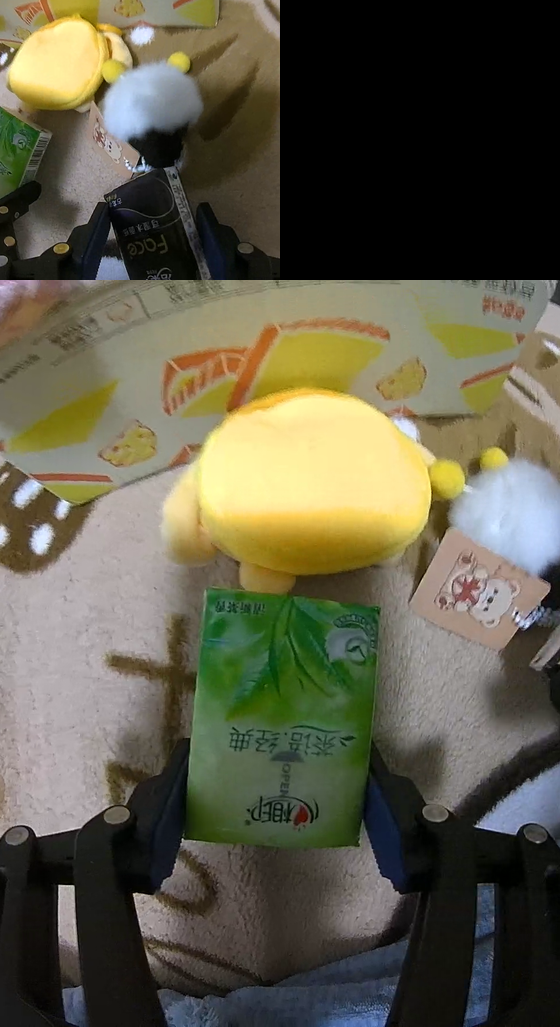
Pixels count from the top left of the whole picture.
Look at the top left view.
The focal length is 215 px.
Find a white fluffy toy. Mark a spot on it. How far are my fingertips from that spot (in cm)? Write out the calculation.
Where the fingertips would meet: pixel (154, 211), depth ~ 12.9 cm
White fluffy toy: pixel (154, 103), depth ~ 10.8 cm
Ahead = object depth - fingertip depth = 10.8 - 12.9 = -2.1 cm
Right of the fingertips ~ 0.0 cm
Down from the fingertips ~ -6.2 cm
Total distance = sqrt(ahead**2 + right**2 + down**2) = sqrt((-2.1)**2 + 0.0**2 + (-6.2)**2) = 6.5 cm
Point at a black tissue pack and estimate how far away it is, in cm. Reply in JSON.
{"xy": [158, 235], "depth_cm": 9.8}
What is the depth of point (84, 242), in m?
0.079
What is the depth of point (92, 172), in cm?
16.1
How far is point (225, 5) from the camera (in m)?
0.141
